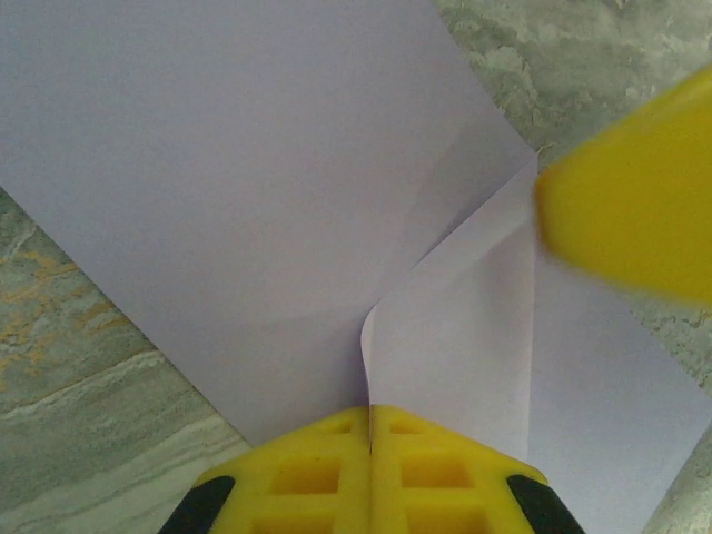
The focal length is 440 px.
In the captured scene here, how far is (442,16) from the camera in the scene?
10.9 cm

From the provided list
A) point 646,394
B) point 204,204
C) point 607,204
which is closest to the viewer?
point 607,204

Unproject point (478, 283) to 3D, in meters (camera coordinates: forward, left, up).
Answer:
(0.109, -0.029, -0.004)

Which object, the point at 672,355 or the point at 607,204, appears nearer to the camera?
the point at 607,204

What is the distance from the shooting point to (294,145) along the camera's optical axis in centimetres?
9.2

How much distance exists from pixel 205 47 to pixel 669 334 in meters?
0.156

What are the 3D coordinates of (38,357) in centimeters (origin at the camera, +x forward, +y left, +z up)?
(7.2, 5.4, -1.5)

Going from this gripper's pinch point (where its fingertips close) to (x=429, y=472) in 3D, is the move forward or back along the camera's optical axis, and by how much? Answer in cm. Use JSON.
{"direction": "back", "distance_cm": 2.1}

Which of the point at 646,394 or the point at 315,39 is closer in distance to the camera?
the point at 315,39

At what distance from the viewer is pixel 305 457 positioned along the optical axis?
71 millimetres

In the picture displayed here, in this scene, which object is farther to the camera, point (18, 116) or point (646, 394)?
point (646, 394)

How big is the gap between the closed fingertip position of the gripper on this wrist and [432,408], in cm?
1.8

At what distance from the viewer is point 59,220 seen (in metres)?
0.074

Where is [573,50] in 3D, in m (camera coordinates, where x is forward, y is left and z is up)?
(0.128, -0.063, 0.064)

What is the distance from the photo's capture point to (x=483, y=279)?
0.360 ft

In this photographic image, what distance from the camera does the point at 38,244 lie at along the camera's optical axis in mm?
73

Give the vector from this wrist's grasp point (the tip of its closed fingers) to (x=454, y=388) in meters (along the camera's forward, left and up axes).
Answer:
(0.012, -0.021, 0.006)

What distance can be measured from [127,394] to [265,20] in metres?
0.078

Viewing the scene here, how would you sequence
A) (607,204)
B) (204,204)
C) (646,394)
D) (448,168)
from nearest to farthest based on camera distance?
(607,204), (204,204), (448,168), (646,394)

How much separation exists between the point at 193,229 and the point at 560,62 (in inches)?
4.40

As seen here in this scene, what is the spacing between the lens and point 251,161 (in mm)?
88

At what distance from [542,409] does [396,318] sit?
2.02 inches

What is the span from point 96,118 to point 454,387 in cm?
9.3

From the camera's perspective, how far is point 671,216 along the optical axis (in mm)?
54

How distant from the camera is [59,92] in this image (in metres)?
0.075

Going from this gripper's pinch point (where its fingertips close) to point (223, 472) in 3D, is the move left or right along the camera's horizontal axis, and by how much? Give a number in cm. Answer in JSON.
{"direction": "left", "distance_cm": 2.2}

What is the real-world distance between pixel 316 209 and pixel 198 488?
0.183 feet
